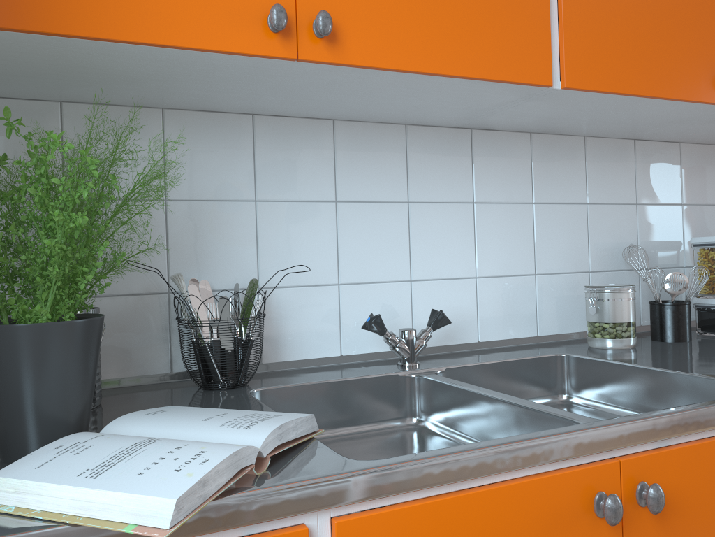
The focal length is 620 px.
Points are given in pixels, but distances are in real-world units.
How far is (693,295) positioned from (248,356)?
112 centimetres

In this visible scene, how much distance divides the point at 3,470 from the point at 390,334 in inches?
32.1

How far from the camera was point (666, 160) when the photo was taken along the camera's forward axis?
1.82 meters

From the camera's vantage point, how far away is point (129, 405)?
1028 millimetres

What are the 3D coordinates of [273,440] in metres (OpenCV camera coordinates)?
(-0.07, 0.20, 0.71)

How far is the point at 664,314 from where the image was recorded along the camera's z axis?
154cm

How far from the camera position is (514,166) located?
5.23 ft

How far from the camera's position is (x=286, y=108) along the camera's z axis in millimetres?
1286

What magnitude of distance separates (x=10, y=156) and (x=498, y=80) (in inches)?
35.7

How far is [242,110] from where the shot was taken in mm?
1286

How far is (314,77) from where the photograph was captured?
1.08m

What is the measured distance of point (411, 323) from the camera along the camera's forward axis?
4.81 feet

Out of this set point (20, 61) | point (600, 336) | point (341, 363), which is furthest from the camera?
point (600, 336)

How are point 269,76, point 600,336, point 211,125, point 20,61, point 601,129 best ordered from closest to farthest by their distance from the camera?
point 20,61, point 269,76, point 211,125, point 600,336, point 601,129

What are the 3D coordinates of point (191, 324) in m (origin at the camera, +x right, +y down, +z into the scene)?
(-0.28, 0.12, 1.20)

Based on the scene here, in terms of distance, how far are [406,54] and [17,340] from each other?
0.74m

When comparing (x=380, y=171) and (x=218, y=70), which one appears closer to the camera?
(x=218, y=70)

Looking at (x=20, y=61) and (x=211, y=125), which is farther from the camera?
(x=211, y=125)

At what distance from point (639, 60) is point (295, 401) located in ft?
3.22

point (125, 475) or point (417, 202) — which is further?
point (417, 202)

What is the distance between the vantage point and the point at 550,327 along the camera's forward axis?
1.63 meters

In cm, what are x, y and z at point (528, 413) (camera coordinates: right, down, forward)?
(29, 24, 96)

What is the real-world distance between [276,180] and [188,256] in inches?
9.8
